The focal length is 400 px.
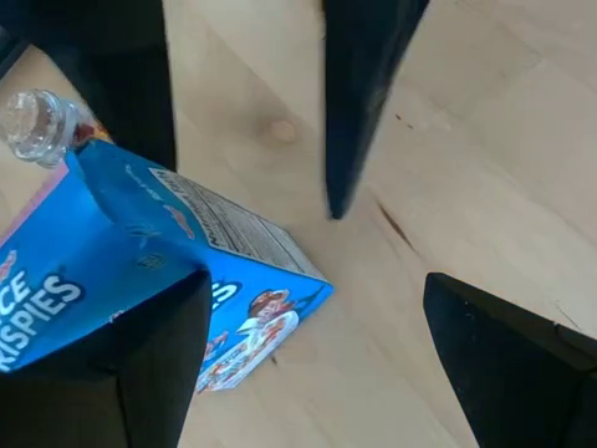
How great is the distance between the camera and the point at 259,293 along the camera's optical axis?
0.139 metres

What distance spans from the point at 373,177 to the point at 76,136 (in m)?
0.164

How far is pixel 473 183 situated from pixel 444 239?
0.028 meters

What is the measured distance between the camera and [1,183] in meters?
0.287

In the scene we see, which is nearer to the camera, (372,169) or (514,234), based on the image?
(514,234)

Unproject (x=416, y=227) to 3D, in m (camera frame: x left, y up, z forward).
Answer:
(-0.054, -0.001, 0.188)

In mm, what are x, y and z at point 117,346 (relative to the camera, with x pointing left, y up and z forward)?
(29, -20, 64)

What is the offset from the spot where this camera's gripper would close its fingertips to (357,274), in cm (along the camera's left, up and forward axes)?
(-2.1, -0.6, 8.4)

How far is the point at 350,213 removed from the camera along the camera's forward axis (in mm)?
199

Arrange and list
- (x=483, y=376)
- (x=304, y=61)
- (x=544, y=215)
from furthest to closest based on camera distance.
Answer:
(x=304, y=61) → (x=544, y=215) → (x=483, y=376)

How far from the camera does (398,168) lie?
19.5 cm

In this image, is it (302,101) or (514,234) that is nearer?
(514,234)

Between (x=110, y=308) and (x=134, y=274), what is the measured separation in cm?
1.1

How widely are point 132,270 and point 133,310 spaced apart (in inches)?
0.61

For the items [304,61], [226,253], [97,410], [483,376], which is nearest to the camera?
[97,410]

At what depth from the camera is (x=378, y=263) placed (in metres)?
0.191

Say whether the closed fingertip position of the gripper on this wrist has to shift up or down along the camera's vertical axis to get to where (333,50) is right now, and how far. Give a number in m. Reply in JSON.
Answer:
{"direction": "up", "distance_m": 0.056}

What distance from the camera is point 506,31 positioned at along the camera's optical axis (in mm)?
188

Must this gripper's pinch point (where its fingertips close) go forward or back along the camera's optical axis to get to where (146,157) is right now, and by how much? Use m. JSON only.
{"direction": "forward", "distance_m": 0.027}

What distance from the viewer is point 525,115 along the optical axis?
180 millimetres

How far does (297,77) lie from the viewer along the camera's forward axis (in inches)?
8.62

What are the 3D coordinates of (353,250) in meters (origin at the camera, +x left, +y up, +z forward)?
(-0.026, -0.013, 0.196)

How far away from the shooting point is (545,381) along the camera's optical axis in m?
0.066

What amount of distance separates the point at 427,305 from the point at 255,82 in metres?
0.168

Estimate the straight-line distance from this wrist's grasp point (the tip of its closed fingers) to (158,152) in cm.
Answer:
7.9

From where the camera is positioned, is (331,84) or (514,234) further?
(514,234)

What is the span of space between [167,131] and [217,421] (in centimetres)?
14.8
